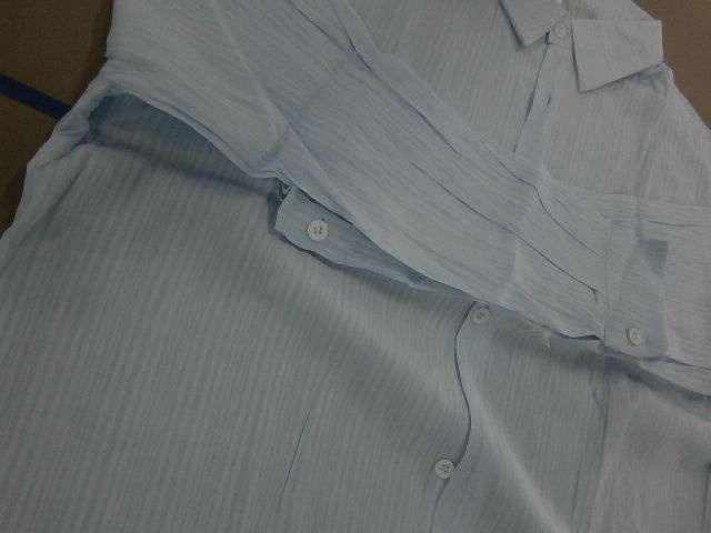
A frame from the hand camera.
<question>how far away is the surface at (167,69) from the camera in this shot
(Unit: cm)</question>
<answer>The surface at (167,69) sits about 27.5 centimetres away.</answer>
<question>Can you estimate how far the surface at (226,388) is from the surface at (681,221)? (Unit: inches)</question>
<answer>Estimated: 15.8 inches.</answer>
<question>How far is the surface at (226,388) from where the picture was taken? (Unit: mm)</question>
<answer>Maybe 279 millimetres.</answer>
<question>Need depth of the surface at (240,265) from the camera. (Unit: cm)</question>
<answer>Depth: 29.1 centimetres.</answer>
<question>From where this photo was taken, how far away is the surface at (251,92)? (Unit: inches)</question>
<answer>I'd estimate 12.1 inches.</answer>
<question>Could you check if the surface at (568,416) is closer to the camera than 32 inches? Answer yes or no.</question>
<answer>Yes.</answer>
